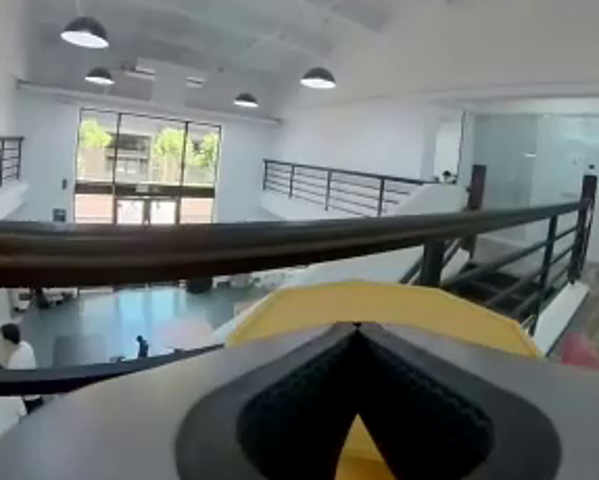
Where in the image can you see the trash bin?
(387, 305)

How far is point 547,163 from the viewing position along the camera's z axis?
3.624m

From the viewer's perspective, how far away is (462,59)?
10.847ft

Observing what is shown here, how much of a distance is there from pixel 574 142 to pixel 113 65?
7769 mm

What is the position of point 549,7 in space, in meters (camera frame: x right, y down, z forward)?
(2.839, -2.582, 2.265)

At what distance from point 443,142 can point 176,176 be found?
498.3cm

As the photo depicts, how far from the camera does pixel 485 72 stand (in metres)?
3.119

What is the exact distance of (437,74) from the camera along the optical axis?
362.0cm

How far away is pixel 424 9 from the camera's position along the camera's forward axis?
3.522 meters

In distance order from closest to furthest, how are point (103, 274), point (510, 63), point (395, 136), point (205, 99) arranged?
1. point (103, 274)
2. point (510, 63)
3. point (395, 136)
4. point (205, 99)

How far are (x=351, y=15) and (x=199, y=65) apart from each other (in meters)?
3.161

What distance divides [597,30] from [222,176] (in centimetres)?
661.1

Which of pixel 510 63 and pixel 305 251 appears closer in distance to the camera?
pixel 305 251

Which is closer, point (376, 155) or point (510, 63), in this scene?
point (510, 63)

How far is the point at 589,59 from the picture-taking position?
7.052 ft

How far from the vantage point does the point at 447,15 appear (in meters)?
3.290

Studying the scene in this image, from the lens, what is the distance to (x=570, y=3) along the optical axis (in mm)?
2066

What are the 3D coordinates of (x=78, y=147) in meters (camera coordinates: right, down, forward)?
(-4.156, -1.520, 5.227)
